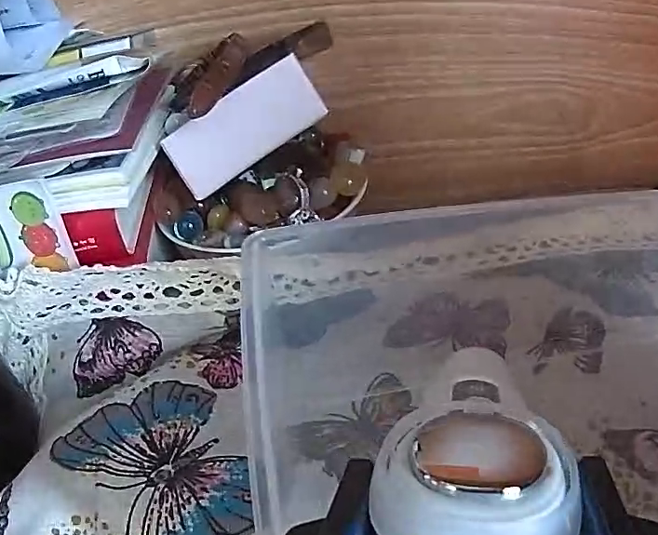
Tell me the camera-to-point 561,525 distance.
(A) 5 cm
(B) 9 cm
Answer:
B
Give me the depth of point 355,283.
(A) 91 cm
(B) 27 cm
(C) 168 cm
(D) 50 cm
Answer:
B
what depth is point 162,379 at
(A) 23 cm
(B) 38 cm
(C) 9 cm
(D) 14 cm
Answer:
A
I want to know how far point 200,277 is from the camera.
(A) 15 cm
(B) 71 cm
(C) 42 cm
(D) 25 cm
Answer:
D
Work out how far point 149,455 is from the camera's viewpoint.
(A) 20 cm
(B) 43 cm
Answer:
A
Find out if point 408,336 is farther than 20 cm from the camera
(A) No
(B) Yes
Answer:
B
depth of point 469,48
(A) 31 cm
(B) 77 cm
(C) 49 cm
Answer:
A
